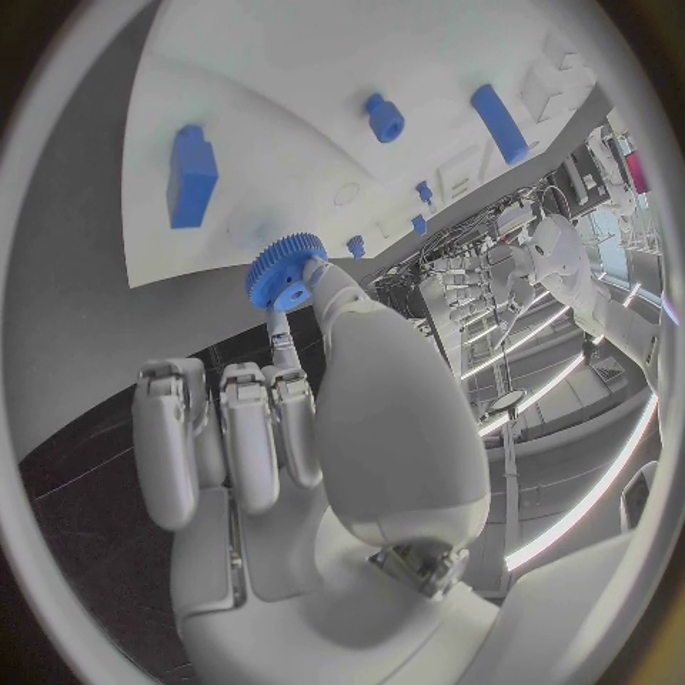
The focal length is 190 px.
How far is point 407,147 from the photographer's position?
0.10m

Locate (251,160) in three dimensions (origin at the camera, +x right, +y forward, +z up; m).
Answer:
(-0.041, 0.073, 0.072)

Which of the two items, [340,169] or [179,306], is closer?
[340,169]

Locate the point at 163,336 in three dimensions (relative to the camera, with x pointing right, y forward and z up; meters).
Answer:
(-0.201, 0.172, 0.006)

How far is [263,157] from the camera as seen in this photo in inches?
2.97

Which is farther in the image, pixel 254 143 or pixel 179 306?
pixel 179 306

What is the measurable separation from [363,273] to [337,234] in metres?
0.33

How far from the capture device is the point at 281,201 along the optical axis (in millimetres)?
113

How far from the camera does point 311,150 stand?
3.39 inches

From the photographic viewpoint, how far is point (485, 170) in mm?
171

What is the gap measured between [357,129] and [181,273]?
136 millimetres

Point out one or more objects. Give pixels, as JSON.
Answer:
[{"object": "gear", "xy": [284, 270]}]

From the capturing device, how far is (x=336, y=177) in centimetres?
11.6

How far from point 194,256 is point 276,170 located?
7.2cm

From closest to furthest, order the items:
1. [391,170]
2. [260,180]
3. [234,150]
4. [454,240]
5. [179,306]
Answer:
[234,150]
[260,180]
[391,170]
[179,306]
[454,240]

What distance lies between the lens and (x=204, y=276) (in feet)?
0.46

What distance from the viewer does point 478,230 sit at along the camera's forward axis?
1.726ft

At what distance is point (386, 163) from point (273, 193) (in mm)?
77
